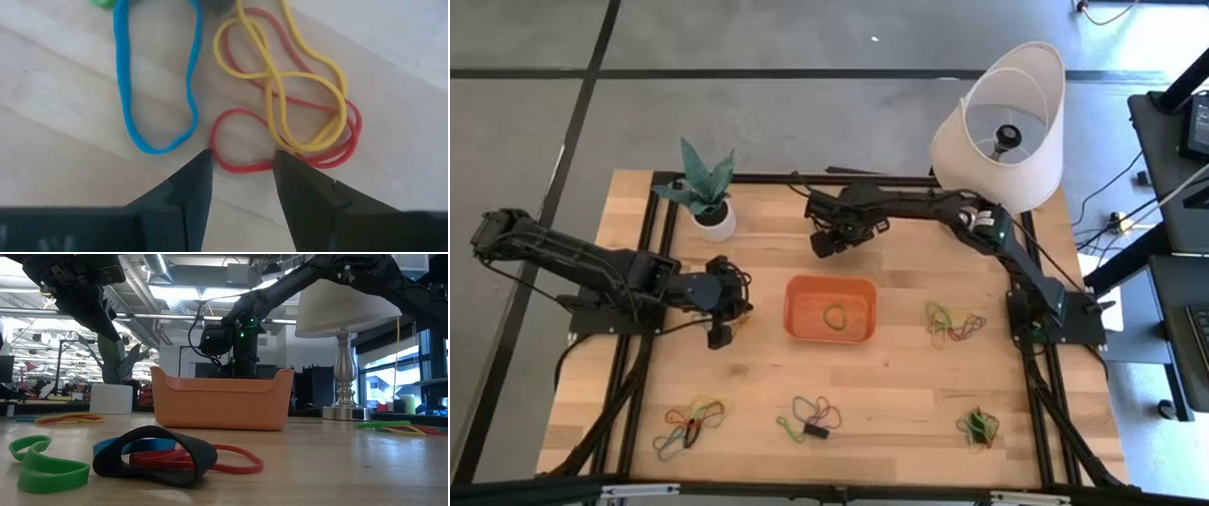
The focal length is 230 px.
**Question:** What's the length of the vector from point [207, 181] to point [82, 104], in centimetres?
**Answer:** 5.2 centimetres.

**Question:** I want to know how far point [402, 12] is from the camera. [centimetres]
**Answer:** 7.7 centimetres.

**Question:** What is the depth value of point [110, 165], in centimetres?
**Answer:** 8.5 centimetres.

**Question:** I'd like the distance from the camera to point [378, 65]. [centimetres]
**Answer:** 8.2 centimetres.

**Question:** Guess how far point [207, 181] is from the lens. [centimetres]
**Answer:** 8.6 centimetres.

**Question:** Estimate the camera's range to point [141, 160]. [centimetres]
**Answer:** 8.6 centimetres.

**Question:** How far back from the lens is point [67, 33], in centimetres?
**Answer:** 7.2 centimetres.

